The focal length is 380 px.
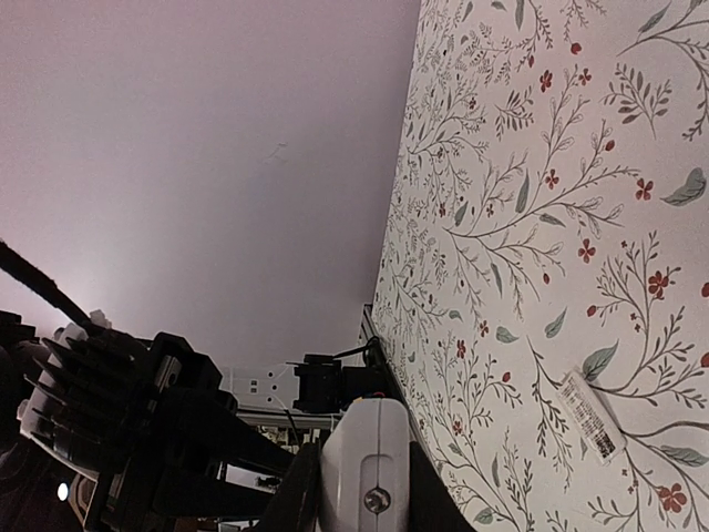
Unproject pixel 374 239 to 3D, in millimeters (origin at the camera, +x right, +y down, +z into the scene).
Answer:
(35, -47, 724)

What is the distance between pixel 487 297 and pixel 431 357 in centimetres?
13.5

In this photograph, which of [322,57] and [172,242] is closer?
[322,57]

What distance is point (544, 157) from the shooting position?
0.242m

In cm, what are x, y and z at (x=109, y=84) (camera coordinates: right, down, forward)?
(-46.2, -33.5, 54.6)

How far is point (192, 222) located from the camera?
0.664m

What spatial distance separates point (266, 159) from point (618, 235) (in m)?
0.591

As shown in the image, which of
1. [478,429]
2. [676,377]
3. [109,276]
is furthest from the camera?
[109,276]

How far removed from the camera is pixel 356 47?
1.976ft

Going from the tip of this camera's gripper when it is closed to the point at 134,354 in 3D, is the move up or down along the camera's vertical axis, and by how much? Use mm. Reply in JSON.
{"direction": "up", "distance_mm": 30}

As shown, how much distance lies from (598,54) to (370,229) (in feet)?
1.823

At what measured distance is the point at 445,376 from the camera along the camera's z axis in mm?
371

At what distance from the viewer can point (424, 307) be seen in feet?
1.490

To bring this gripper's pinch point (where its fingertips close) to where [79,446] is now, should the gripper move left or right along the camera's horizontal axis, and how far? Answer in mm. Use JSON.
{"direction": "left", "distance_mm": 62}

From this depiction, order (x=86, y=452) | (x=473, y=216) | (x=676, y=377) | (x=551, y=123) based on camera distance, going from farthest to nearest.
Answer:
(x=473, y=216), (x=551, y=123), (x=676, y=377), (x=86, y=452)

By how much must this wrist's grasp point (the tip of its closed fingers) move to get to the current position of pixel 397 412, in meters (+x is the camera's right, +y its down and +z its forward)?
(0.008, -0.020, -0.015)

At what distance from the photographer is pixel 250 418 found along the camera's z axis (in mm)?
772

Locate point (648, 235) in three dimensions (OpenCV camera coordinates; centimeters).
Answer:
(14.8, -1.5, 15.1)

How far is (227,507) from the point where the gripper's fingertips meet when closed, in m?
0.068

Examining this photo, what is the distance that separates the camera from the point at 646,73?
144 millimetres

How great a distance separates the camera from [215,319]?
0.736 meters

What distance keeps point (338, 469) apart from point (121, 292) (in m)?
0.784

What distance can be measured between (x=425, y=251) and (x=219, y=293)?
444 mm

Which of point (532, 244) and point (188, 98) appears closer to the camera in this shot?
point (532, 244)

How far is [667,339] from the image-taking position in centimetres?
13.4

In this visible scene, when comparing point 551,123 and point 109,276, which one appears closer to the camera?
point 551,123
